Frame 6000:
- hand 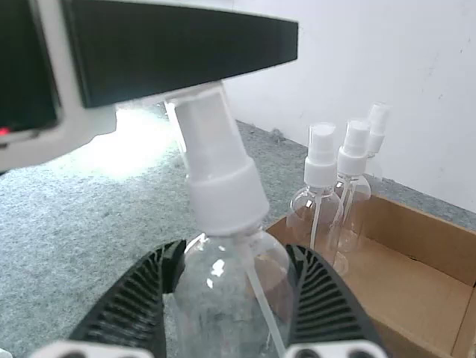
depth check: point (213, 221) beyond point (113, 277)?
No
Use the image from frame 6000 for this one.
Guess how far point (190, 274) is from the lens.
About 111mm.
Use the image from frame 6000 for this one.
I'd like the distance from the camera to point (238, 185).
Point (238, 185) sits about 100mm away.
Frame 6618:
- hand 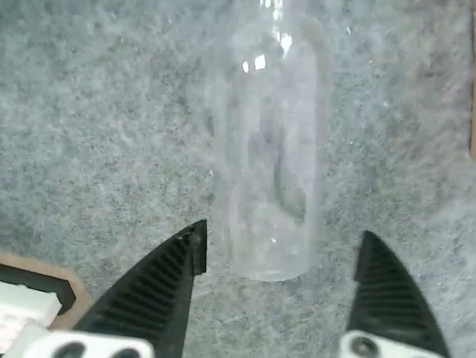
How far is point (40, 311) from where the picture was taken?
157mm.
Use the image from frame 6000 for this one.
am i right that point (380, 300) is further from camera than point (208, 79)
Yes
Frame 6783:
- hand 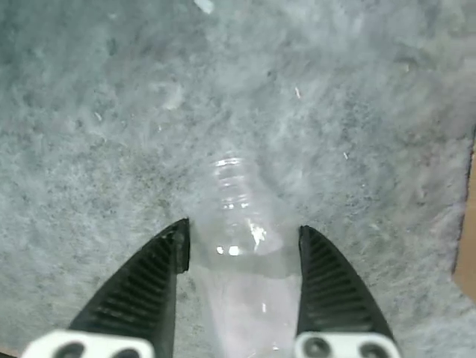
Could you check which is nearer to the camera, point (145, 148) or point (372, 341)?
I'd say point (372, 341).
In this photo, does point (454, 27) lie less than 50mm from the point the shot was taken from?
No
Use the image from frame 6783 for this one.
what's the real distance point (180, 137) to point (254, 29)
47mm or so.
